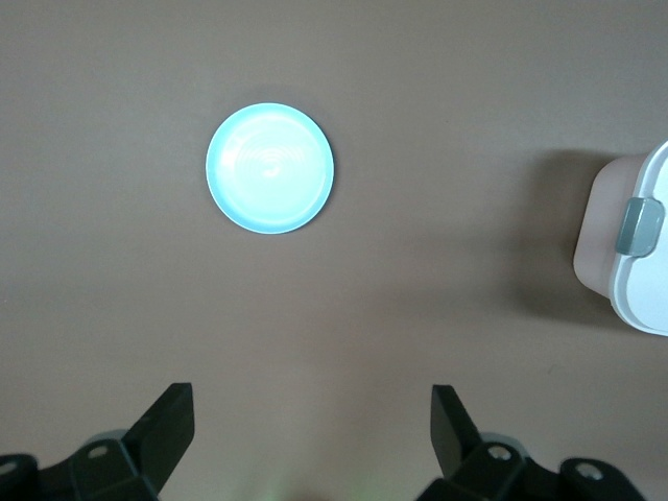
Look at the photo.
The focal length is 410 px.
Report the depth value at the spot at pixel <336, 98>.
57.9 cm
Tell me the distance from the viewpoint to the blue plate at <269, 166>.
59.1 cm
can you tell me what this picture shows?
a round light blue dish and a partly visible lidded container sit on a plain greyish surface, with two black gripper fingers at the bottom.
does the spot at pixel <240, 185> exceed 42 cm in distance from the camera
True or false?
True
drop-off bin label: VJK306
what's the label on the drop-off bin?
it's VJK306
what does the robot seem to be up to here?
it looks like the open gripper may be about to pick something up or move it, but the exact task isn't clear.
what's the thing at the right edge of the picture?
it's a pale container with a white lid and a grey-blue clip, partly cut off by the frame.
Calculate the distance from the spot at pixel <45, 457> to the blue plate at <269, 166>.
62.9 cm
